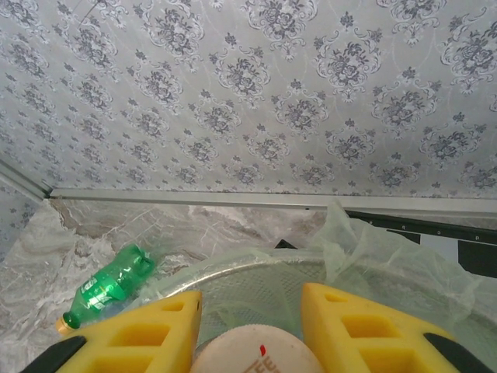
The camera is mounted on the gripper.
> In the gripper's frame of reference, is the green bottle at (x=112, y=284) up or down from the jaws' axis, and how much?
down by 25.2 cm
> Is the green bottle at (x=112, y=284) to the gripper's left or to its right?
left
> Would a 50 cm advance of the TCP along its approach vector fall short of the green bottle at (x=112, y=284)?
nope
